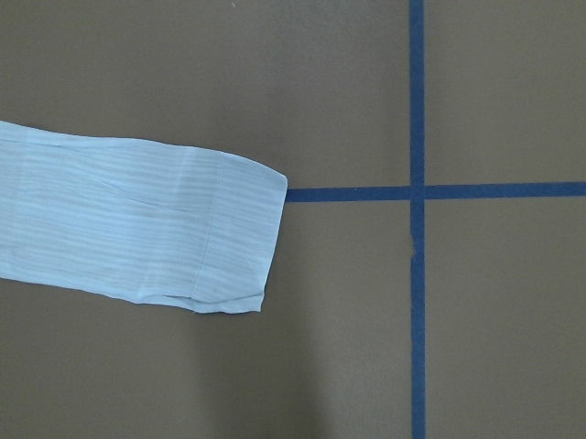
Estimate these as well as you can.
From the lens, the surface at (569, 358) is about 299mm away.
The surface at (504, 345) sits 302mm from the camera.
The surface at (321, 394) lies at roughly 314mm from the camera.
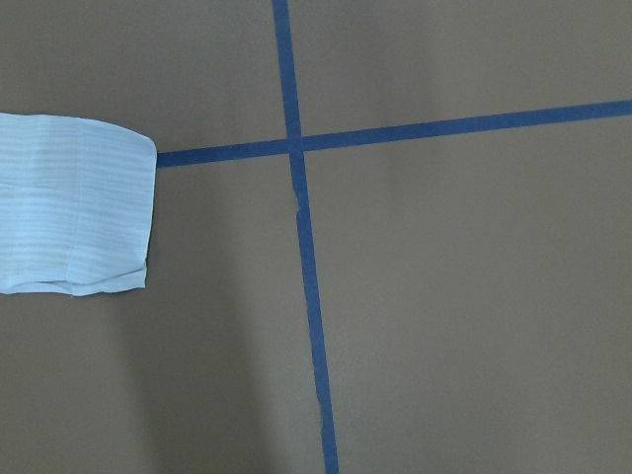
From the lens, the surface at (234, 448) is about 331mm away.
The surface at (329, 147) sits 309mm from the camera.
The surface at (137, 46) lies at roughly 300mm from the camera.
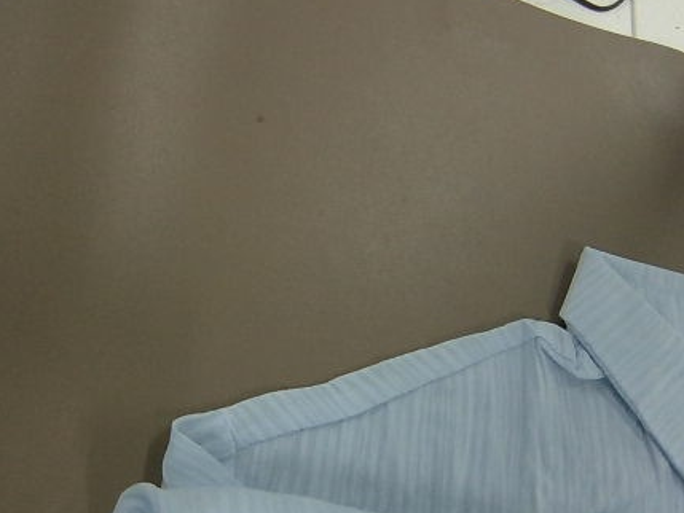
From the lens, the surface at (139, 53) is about 302mm away.
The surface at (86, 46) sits 293mm from the camera.
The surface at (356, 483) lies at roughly 270mm from the camera.
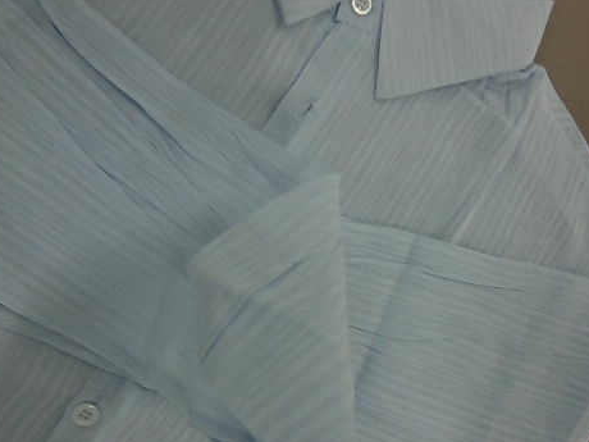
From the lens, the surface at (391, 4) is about 299mm away.
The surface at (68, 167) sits 255mm from the camera.
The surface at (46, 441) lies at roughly 258mm from the camera.
